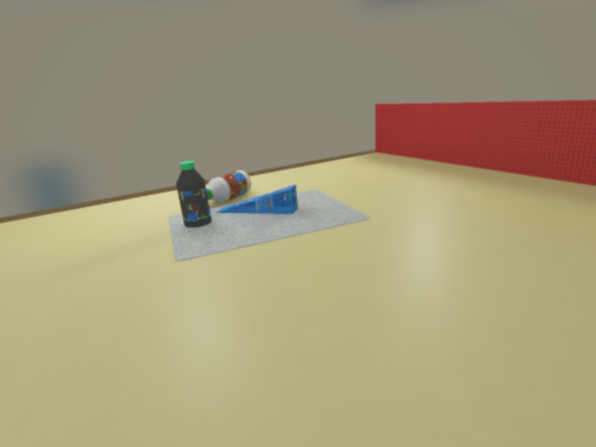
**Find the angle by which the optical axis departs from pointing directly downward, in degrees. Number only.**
70

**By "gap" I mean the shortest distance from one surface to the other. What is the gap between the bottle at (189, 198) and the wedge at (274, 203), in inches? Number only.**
1.5

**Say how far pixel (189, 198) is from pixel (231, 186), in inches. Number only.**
7.5

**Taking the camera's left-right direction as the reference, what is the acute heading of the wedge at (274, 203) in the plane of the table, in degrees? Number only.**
15

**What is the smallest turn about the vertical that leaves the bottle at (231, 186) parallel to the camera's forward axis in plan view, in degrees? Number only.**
35

